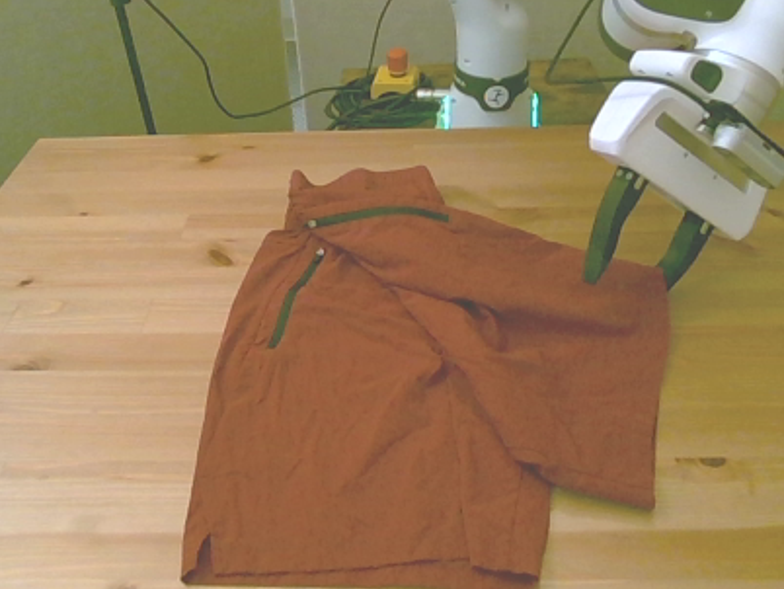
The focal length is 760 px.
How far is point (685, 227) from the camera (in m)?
0.696
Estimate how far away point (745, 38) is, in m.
0.642
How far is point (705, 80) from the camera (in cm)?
62.5
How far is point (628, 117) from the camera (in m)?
0.616
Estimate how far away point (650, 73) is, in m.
0.640
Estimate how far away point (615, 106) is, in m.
0.634
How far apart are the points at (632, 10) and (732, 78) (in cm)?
10.5
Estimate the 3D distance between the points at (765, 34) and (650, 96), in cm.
12.0
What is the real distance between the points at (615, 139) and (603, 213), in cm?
7.2
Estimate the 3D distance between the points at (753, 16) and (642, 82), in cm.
11.4
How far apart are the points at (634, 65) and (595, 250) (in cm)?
16.2
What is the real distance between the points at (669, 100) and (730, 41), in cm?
7.9
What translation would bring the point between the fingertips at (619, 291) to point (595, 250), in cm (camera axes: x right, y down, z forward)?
-2.8, -3.8, -2.4
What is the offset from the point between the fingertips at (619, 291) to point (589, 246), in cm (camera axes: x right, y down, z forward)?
-3.1, -4.1, -1.7
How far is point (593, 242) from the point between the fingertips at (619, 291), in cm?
5.6
